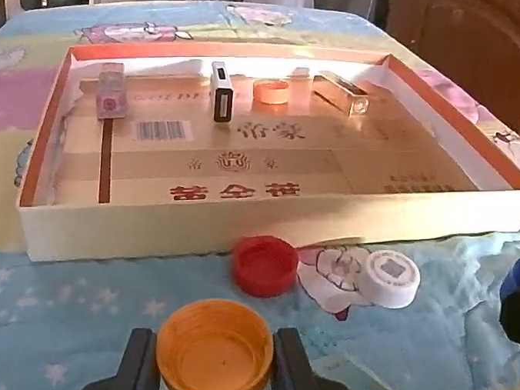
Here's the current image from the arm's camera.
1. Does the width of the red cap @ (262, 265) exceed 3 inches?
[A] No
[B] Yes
[A] No
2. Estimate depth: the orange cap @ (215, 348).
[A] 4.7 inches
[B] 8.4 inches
[A] 4.7 inches
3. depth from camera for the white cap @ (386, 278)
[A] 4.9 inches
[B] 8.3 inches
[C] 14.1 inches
[B] 8.3 inches
